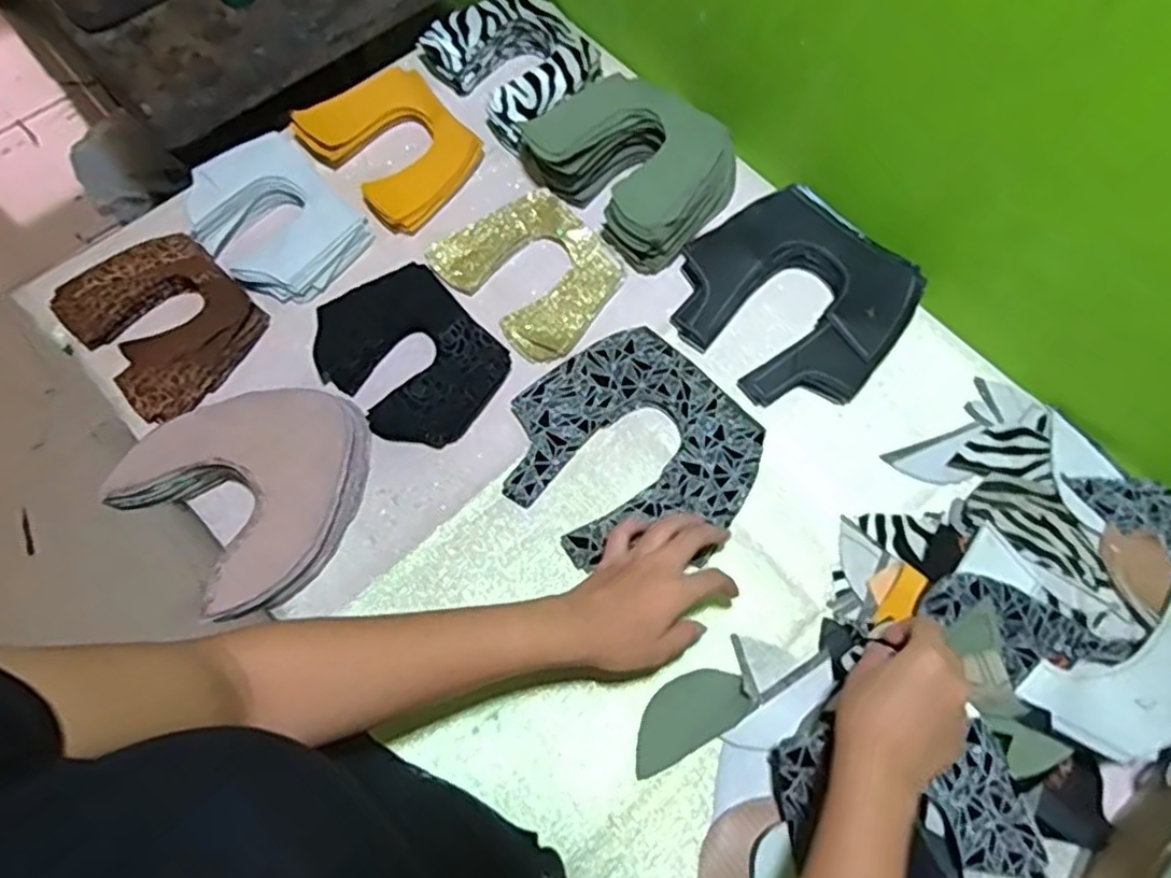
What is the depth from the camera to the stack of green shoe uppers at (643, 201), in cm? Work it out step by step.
Opposite edges: (566, 98), (705, 226)
Real size parallel to the image plane ≈ 17.7 cm
Size in the image = √((705 − 566)² + (226 − 98)²) = 189 px
Focal length ≈ 750 px
Depth = focal length × real size ÷ size in the image = 750 × 17.7 ÷ 189 = 70.2 cm
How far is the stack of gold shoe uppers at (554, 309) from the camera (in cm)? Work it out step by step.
Opposite edges: (445, 236), (567, 354)
Real size parallel to the image plane ≈ 15.6 cm
Size in the image = √((567 − 445)² + (354 − 236)²) = 170 px
Depth = focal length × real size ÷ size in the image = 750 × 15.6 ÷ 170 = 68.8 cm
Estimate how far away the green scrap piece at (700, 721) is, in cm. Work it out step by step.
Opposite edges: (635, 769), (750, 696)
Real size parallel to the image plane ≈ 10.0 cm
Size in the image = √((750 − 635)² + (769 − 696)²) = 136 px
Depth = focal length × real size ÷ size in the image = 750 × 10.0 ÷ 136 = 55.1 cm
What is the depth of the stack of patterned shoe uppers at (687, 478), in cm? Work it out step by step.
Opposite edges: (565, 360), (729, 526)
Real size parallel to the image plane ≈ 19.4 cm
Size in the image = √((729 − 565)² + (526 − 360)²) = 233 px
Depth = focal length × real size ÷ size in the image = 750 × 19.4 ÷ 233 = 62.4 cm
